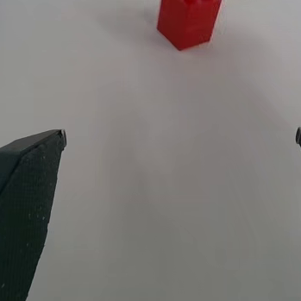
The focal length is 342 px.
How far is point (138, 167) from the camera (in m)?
0.17
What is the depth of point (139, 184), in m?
0.16
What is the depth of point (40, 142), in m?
0.09
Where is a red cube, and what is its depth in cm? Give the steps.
Location: (189, 12)
Edge pixels: (159, 8), (216, 18)
Size in pixels = sqrt((216 - 159)^2 + (18 - 8)^2) = 58 px
Physical size ≈ 4.2 cm
Depth = focal length * physical size / size in pixels = 342 * 4.2 / 58 = 24.8 cm
